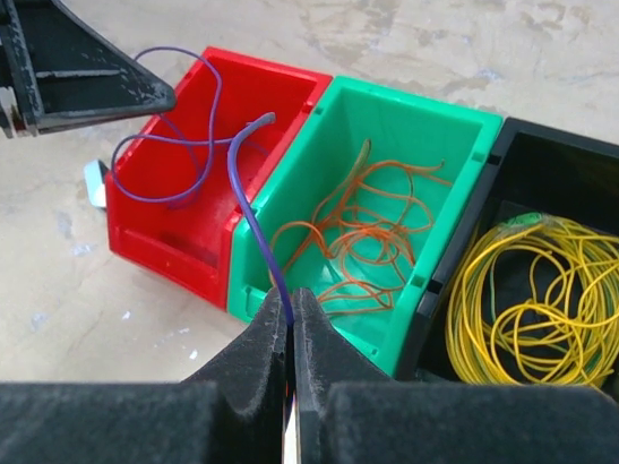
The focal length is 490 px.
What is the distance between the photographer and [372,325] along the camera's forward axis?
1.112 feet

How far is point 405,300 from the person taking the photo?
10.47 inches

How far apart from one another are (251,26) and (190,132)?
18.7cm

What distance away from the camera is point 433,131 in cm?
33.9

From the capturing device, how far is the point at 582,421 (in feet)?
0.107

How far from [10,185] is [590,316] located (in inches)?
20.49

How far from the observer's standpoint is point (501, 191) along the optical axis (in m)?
0.344

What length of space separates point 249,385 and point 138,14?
61.6 cm

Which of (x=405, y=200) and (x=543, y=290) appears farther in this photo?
(x=405, y=200)

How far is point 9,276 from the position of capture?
43.4cm

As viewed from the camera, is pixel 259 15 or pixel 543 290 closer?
pixel 543 290

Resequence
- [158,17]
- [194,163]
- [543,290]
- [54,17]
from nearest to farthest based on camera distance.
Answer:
1. [54,17]
2. [543,290]
3. [194,163]
4. [158,17]

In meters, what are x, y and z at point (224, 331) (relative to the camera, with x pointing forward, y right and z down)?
(0.365, -0.064, 0.074)

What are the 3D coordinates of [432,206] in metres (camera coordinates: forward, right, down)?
(0.372, 0.092, -0.019)

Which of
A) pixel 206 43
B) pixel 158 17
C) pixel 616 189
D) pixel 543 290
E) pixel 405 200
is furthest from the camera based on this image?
pixel 158 17

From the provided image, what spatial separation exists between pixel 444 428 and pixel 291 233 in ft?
1.061

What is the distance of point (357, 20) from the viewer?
0.499 m

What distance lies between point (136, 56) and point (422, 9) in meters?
0.310

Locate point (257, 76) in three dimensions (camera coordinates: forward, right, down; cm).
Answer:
(39.0, -4.1, -12.2)

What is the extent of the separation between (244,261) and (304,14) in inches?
12.78

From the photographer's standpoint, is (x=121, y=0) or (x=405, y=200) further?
(x=121, y=0)

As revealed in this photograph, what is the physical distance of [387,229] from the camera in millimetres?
370

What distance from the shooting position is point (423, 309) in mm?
260
